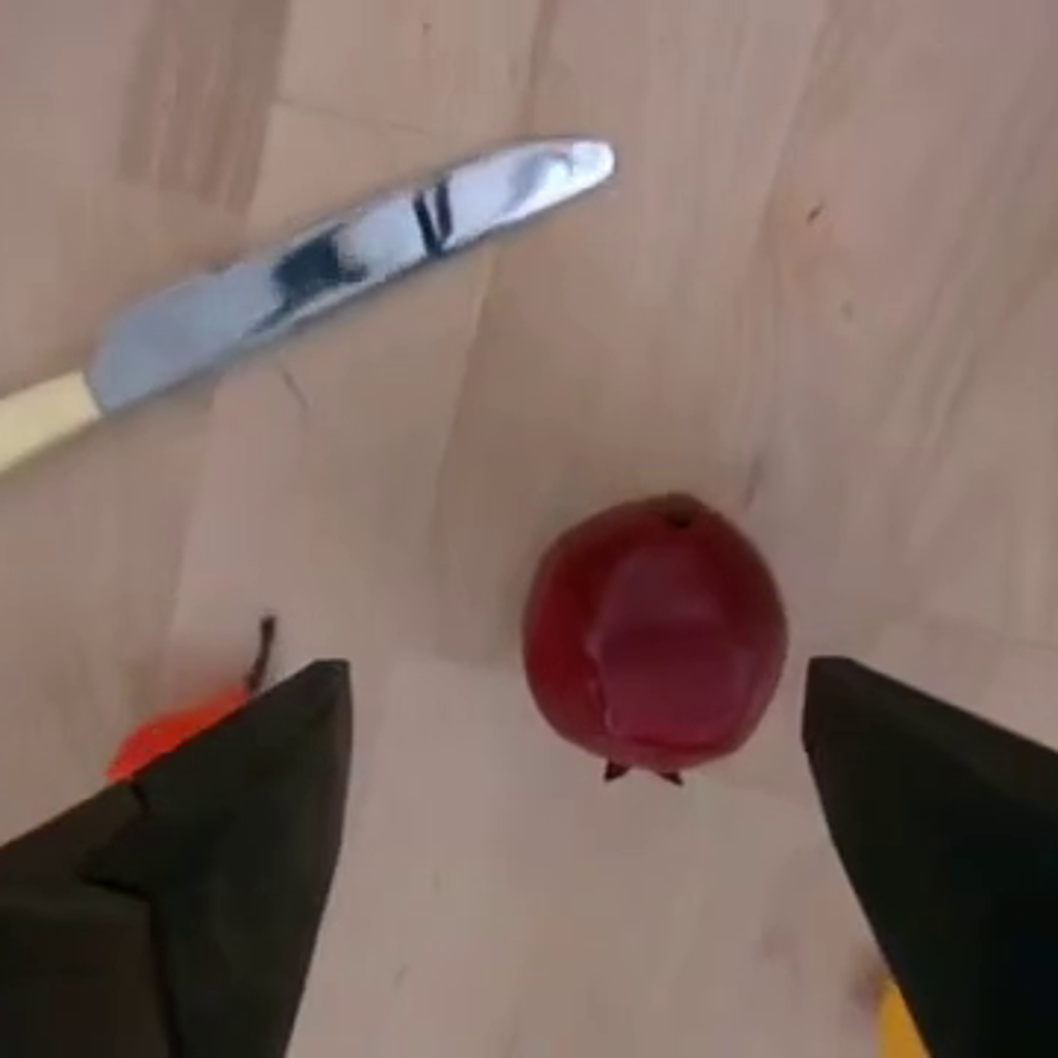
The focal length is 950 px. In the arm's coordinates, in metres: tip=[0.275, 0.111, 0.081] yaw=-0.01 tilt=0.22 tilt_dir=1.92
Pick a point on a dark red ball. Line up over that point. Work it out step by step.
Dark red ball: at (653, 636)
Spot straight below the gripper: (569, 602)
Gap right in the picture ≈ 0.013 m
Gap up in the picture ≈ -0.006 m
Picture right, in the arm's axes = (cos(yaw), sin(yaw)) = (cos(-0.01), sin(-0.01)) = (1.000, -0.010)
Picture up, in the arm's axes = (-sin(yaw), cos(yaw)) = (0.010, 1.000)
Move = gap right * picture right + gap up * picture up = 0.013 * (1.000, -0.010) + (-0.006) * (0.010, 1.000) = (0.013, -0.006) m
Goal = tip + move = (0.275, 0.111) + (0.013, -0.006) = (0.288, 0.105) m
Distance to move = sqrt(0.013^2 + (-0.006)^2) = 0.014 m
Already lined up (within 0.02 m)? 0.014 < 0.02, so yes
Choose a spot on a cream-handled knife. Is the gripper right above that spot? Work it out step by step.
Cream-handled knife: at (69, 383)
Spot straight below the gripper: (569, 602)
Gap right in the picture ≈ -0.097 m
Gap up in the picture ≈ 0.036 m
Picture right, in the arm's axes = (cos(yaw), sin(yaw)) = (cos(-0.01), sin(-0.01)) = (1.000, -0.010)
Picture up, in the arm's axes = (-sin(yaw), cos(yaw)) = (0.010, 1.000)
Move = gap right * picture right + gap up * picture up = -0.097 * (1.000, -0.010) + 0.036 * (0.010, 1.000) = (-0.097, 0.037) m
Goal = tip + move = (0.275, 0.111) + (-0.097, 0.037) = (0.178, 0.148) m
Distance to move = sqrt((-0.097)^2 + 0.037^2) = 0.104 m
Lined up (within 0.02 m)? 0.104 >= 0.02, so no
